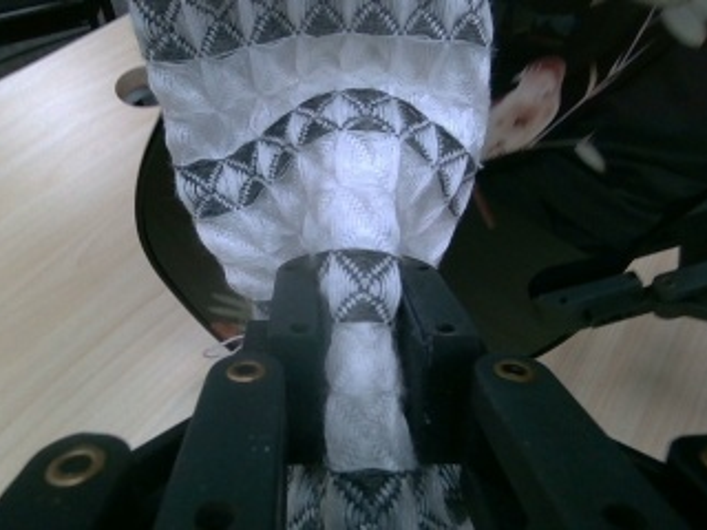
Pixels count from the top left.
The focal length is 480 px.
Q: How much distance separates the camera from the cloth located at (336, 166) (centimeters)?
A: That's 9.2 cm.
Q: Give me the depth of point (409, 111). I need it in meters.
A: Roughly 0.099 m from the viewpoint.
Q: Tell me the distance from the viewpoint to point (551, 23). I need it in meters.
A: Depth: 0.127 m.
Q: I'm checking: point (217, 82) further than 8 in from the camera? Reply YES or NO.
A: NO
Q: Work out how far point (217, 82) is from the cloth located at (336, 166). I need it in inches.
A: ~1.2 in
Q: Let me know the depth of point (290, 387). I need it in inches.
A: Roughly 2.9 in from the viewpoint.
